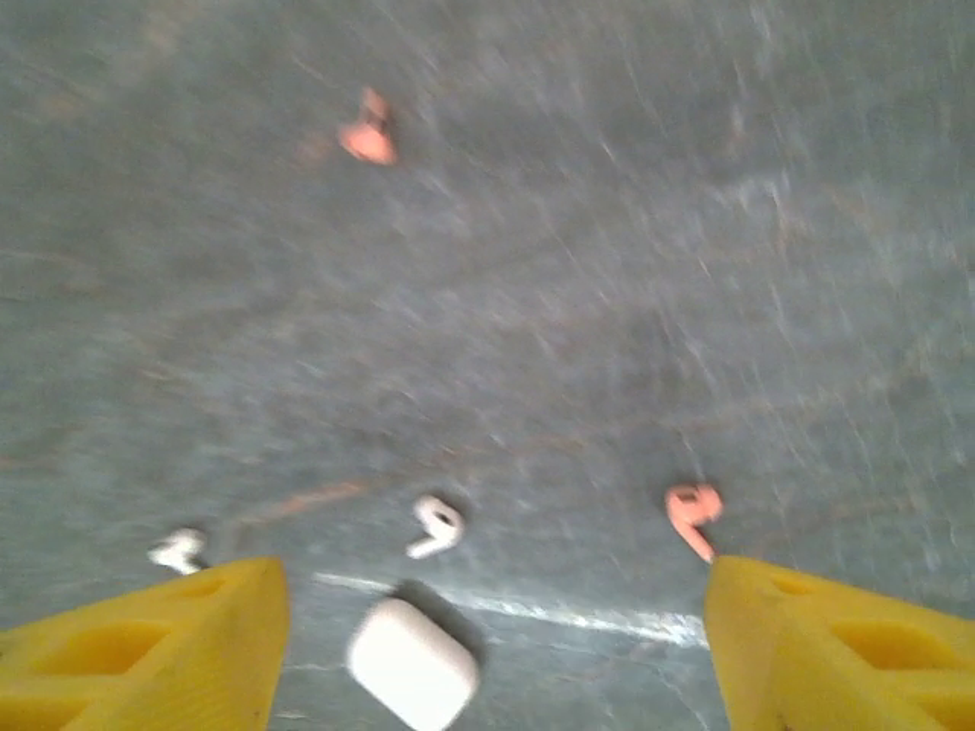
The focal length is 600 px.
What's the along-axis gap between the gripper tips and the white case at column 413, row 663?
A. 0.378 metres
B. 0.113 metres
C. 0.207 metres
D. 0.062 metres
B.
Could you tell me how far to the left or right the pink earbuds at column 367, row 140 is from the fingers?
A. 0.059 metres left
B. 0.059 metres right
A.
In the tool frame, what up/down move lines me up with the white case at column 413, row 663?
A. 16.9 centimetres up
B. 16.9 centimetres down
B.
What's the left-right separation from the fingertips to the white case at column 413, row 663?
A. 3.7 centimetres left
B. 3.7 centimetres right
A.
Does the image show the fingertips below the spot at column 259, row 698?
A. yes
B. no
B.
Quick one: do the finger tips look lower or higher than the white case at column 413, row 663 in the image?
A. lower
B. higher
B.
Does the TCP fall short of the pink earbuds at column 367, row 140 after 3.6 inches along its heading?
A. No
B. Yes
B.
